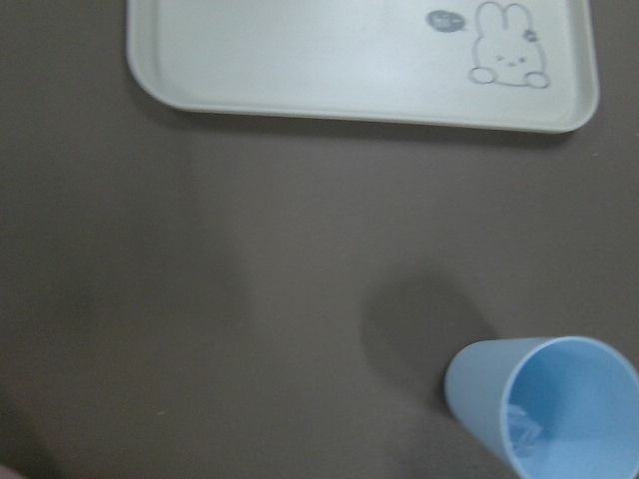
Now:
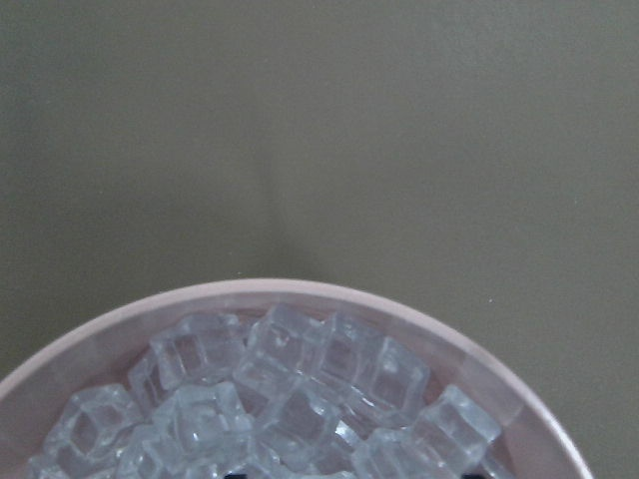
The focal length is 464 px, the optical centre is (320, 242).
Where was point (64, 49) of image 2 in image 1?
out of view
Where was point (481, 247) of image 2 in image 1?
[138, 373]
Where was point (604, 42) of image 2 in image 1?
[260, 193]
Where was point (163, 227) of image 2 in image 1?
out of view
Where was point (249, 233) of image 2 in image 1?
out of view
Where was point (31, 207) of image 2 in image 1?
out of view
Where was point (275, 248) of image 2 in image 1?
out of view
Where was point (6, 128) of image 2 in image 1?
out of view
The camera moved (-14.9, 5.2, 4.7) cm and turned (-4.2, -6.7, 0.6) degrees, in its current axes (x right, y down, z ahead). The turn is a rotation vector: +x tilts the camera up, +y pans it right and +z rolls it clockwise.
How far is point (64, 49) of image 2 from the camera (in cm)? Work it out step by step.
Same point in image 1: out of view, so can't triangulate
Depth by eye ≈ 22.0 cm
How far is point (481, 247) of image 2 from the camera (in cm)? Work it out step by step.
Same point in image 1: (138, 373)
Lens distortion: small
Without the rotation = (138, 373) rotated by (4.2, 6.7, -0.6) degrees = (202, 334)
Shift in x = 202 - 481 = -279 px
Pixels from centre = 202 - 320 = -118 px
Depth = (focal length × move right - pixels from centre × move ahead) / shift = (464 × (-14.9) - (-118) × 4.7) / (-279) = (-6913.6 - (-554.6)) / (-279) = -6359 / (-279) = 22.8 cm
